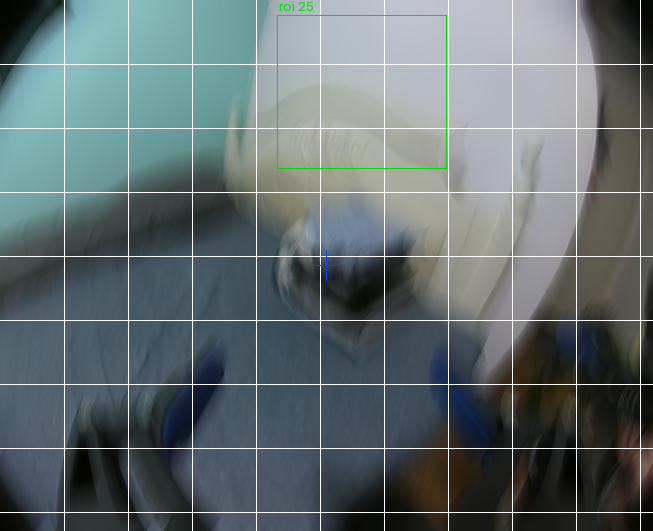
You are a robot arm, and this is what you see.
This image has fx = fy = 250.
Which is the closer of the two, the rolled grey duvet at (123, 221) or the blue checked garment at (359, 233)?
blue checked garment

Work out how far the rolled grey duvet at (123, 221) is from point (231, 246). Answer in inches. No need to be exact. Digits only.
20

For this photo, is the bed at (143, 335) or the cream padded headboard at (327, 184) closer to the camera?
bed

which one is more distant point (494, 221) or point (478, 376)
point (478, 376)

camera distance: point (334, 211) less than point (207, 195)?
Yes.

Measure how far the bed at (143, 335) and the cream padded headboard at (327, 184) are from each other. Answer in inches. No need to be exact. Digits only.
30

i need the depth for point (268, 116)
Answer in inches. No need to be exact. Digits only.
37

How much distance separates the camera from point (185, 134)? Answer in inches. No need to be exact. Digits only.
40

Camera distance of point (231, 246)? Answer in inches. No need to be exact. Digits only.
37

